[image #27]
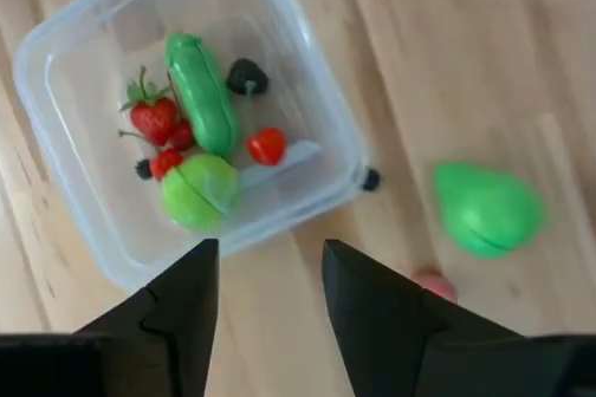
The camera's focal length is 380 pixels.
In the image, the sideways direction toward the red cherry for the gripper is left.
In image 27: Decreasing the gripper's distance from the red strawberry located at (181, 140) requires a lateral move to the left.
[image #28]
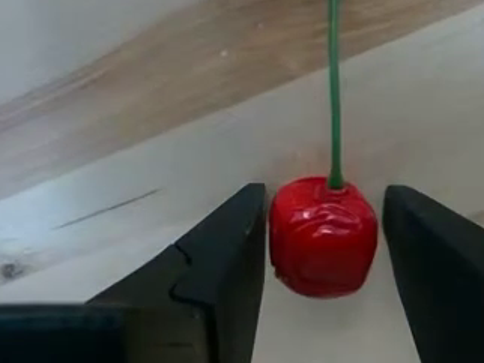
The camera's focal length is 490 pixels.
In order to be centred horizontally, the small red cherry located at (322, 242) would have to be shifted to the left.
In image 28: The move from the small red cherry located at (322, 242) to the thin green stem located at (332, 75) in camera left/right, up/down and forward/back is 0 cm to the right, 3 cm up and 1 cm forward.
